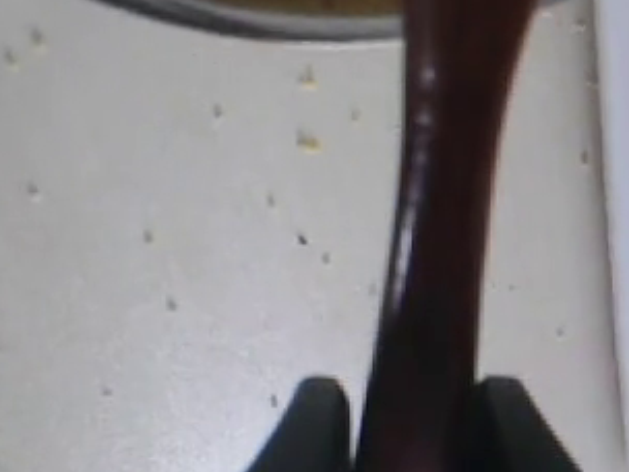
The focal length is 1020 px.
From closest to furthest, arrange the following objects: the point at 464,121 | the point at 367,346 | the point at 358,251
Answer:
the point at 464,121, the point at 358,251, the point at 367,346

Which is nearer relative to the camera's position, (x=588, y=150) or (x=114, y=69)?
(x=114, y=69)

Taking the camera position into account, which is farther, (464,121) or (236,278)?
(236,278)

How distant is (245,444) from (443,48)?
17.3 cm

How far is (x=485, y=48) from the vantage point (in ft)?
0.306

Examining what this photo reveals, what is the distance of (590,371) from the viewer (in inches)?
11.20

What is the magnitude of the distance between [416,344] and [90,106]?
9.6 centimetres

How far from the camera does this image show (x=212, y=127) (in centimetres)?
19.0

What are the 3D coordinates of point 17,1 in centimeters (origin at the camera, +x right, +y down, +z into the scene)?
(-4.6, -3.7, 16.3)

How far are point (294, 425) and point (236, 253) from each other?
0.109 metres

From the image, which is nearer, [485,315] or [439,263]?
[439,263]

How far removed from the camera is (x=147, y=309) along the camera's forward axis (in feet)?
0.698

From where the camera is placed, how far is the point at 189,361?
0.226 meters

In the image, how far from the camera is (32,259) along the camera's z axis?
19.6cm

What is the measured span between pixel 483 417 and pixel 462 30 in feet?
0.131

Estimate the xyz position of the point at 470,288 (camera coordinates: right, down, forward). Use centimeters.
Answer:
(1.6, 0.5, 10.2)

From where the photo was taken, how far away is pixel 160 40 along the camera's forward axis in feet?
0.576

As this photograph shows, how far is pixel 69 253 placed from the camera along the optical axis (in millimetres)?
197

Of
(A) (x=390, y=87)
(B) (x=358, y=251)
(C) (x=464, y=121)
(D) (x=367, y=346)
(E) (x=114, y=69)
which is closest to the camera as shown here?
(C) (x=464, y=121)

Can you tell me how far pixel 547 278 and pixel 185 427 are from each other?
9.4 cm

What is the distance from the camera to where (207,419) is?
0.240 metres

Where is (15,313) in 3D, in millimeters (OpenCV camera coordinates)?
(-56, 14, 202)

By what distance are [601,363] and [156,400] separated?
12.6 cm
